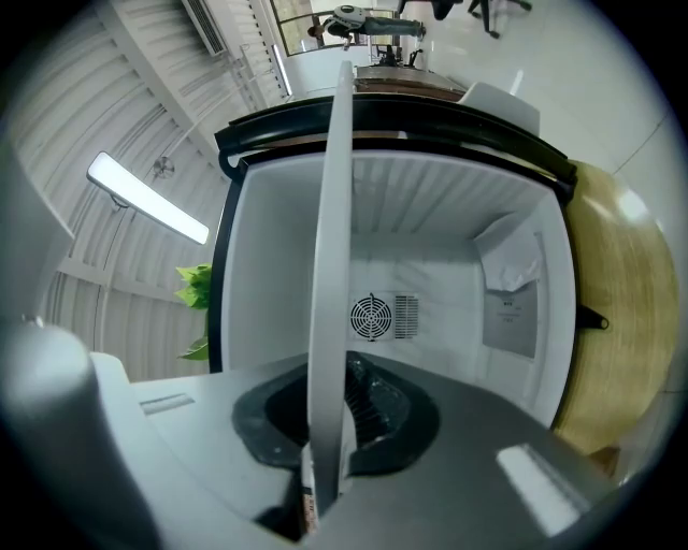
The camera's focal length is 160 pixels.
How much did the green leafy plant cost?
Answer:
The photo can't show what the plant cost, so I can't tell.
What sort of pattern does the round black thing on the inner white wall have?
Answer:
concentric rings, like a fan grille
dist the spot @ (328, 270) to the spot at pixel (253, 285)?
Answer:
13.6cm
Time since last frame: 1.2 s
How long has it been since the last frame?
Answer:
1.2 s
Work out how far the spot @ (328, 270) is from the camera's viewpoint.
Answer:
7.0cm
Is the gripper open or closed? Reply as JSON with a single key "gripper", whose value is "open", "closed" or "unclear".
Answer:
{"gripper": "unclear"}
